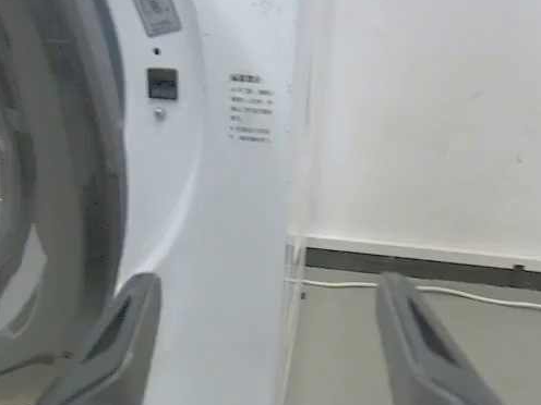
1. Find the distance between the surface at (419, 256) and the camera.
Roughly 39.3 inches from the viewpoint.
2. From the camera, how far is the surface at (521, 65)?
33.3 inches from the camera.
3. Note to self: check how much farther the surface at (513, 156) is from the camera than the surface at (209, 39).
The surface at (513, 156) sits 21.6 inches further back.
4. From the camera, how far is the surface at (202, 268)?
Roughly 17.0 inches from the viewpoint.
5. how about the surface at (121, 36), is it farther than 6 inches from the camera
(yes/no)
yes
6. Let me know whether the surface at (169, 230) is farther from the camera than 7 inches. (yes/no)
yes
